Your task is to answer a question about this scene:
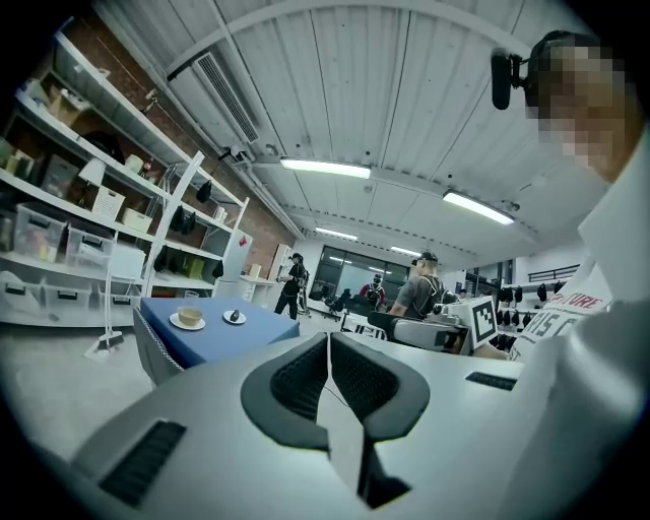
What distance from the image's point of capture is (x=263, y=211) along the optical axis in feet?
11.707

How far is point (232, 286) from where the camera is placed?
2322mm

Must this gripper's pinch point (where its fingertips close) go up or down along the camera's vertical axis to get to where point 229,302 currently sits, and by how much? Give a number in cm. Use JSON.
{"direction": "down", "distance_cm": 25.9}

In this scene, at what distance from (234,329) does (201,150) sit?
2.497 metres

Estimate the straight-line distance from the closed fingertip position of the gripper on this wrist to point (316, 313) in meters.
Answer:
5.286

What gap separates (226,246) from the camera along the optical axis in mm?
1963

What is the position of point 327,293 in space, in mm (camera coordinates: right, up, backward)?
(63, -1242, -5421)

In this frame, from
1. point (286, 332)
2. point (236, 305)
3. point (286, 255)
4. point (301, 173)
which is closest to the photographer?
point (286, 332)

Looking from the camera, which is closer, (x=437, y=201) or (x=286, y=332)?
(x=286, y=332)

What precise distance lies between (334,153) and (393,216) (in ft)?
6.263

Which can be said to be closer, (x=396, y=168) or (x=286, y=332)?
(x=286, y=332)

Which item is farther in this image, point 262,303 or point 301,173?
point 262,303

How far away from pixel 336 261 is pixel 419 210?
3461 millimetres

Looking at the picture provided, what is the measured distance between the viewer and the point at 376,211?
3186mm

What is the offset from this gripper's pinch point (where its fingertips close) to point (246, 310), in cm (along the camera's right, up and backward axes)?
(-55.4, -30.4, -84.8)

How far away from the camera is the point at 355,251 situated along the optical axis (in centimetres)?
552.0

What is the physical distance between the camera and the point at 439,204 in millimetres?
2194

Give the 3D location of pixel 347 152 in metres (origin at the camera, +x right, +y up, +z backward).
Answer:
(0.305, 1.463, -1.866)

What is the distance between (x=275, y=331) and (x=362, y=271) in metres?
4.884

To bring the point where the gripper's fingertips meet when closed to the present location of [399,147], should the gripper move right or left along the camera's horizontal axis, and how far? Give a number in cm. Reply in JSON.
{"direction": "right", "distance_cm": 88.2}

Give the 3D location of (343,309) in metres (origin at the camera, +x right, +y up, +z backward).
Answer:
(0.614, -1.734, -5.060)

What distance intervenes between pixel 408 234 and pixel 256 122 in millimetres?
3956

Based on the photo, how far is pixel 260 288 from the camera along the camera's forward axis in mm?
3481

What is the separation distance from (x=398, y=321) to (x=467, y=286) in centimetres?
611.4

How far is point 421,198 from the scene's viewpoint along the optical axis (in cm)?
224.1

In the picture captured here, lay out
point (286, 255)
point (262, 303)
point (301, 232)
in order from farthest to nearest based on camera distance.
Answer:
1. point (301, 232)
2. point (286, 255)
3. point (262, 303)

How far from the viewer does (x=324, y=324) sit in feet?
13.389
